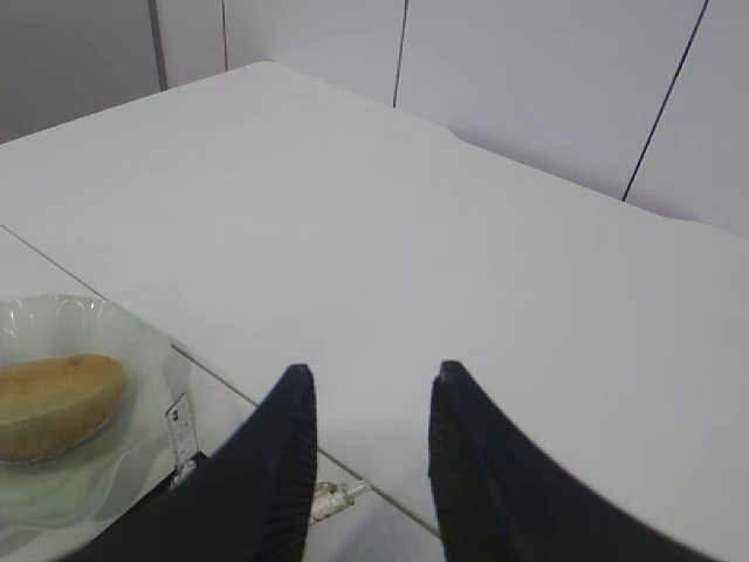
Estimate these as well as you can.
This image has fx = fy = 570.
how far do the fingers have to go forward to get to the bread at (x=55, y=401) Approx. 9.0 inches.
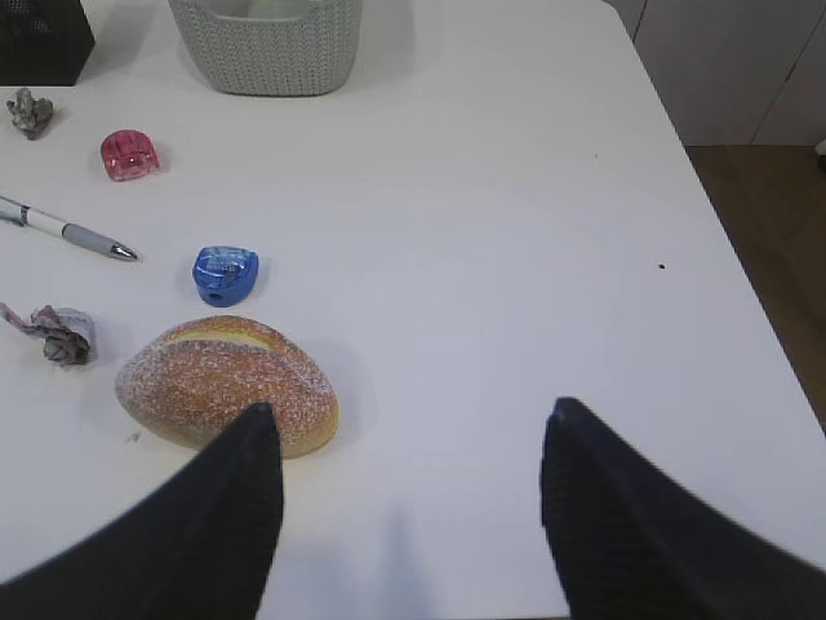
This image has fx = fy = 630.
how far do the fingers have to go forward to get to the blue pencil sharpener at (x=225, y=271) Approx. 10.7 inches.
